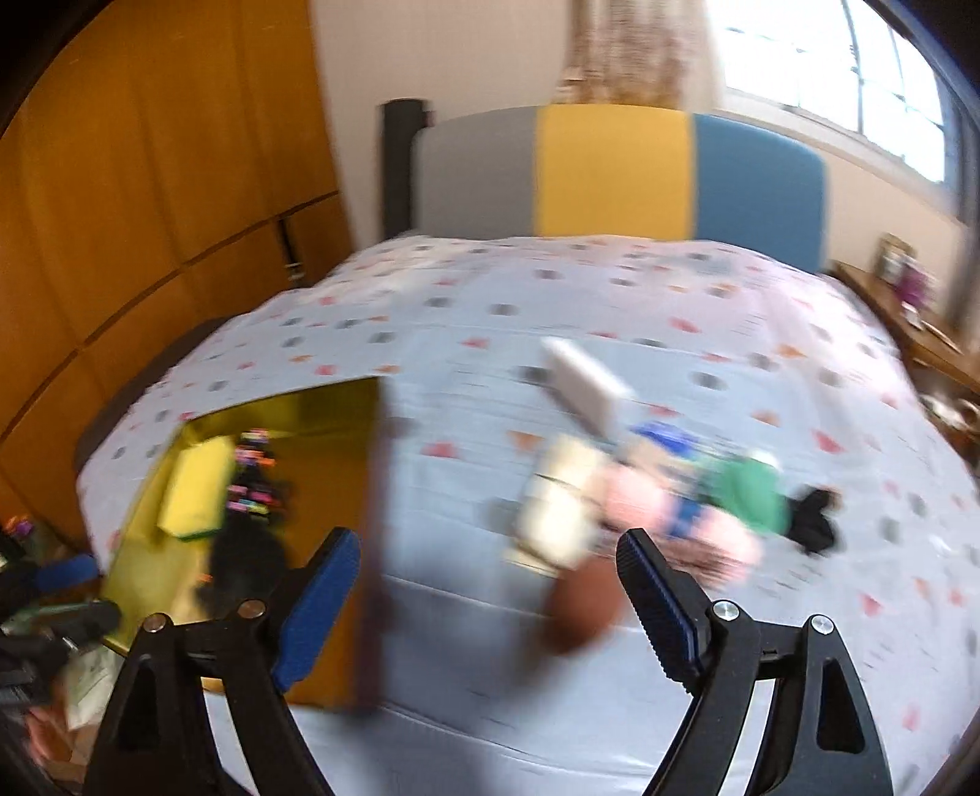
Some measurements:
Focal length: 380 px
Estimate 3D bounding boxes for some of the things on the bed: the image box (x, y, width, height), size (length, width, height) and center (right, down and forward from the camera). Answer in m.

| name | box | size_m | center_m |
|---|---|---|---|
| green plush toy | [706, 452, 83, 83] | [0.074, 0.060, 0.035] | [0.200, 0.078, 0.234] |

